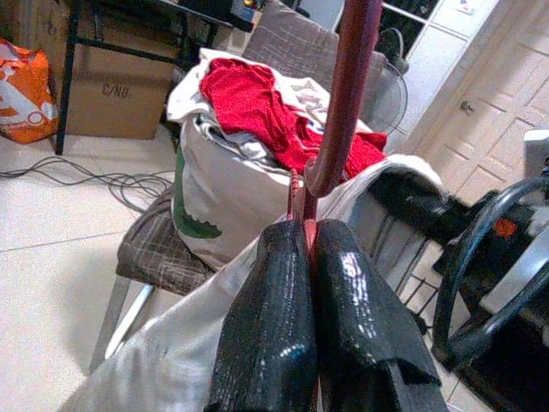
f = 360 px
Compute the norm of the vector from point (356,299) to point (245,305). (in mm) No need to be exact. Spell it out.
twenty millimetres

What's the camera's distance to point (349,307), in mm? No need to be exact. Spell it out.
sixty-three millimetres

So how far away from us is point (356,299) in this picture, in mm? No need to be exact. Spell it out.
sixty-four millimetres

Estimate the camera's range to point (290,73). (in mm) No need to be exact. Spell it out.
nine hundred fifty-six millimetres

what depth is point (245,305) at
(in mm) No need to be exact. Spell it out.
sixty-five millimetres

